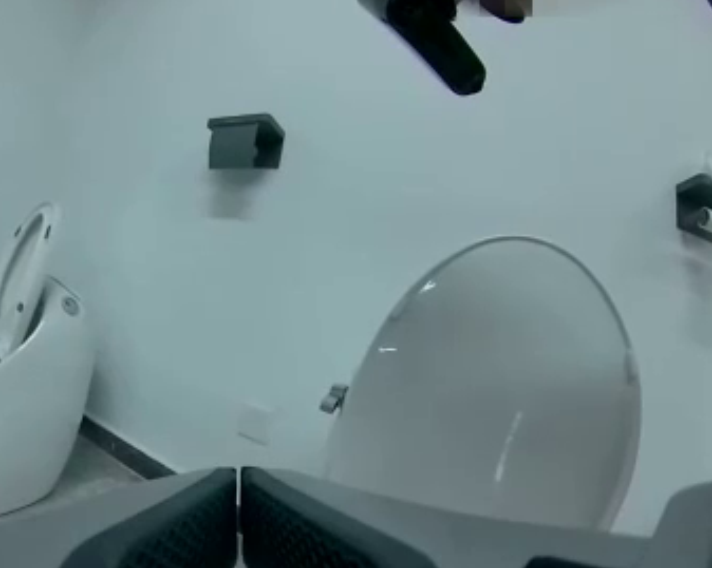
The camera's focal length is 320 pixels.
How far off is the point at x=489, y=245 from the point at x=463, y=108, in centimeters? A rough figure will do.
49 cm
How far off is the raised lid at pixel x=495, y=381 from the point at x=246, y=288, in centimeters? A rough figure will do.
62 cm
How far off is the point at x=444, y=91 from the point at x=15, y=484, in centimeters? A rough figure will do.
147 cm
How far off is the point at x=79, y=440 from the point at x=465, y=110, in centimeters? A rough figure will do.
163 cm
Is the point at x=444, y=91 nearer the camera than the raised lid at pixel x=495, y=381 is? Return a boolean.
False
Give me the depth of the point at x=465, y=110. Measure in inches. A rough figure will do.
31 in
